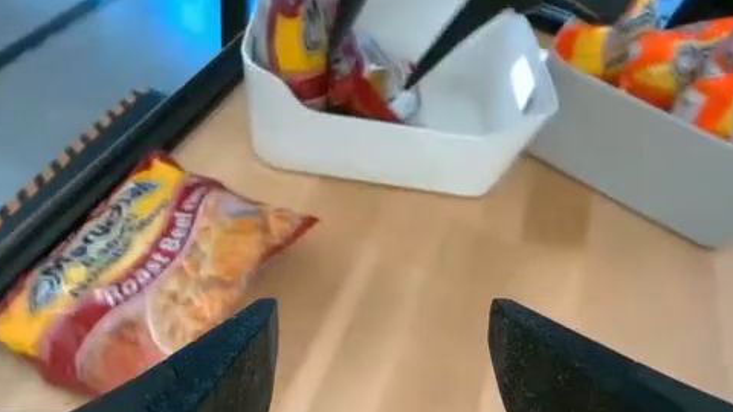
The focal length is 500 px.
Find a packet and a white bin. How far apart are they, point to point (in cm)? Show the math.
Packet: at (136, 286), depth ≈ 22.9 cm
White bin: at (709, 189), depth ≈ 33.1 cm
Gap in the image plane ≈ 34.9 cm
Depth gap = 33.1 - 22.9 = 10.2 cm
Straight-line distance = √(gap in the image plane² + depth gap²) = √(34.9² + 10.2²) = 36.4 cm
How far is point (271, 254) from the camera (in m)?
0.26
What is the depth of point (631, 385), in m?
0.07
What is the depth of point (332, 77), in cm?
30.2
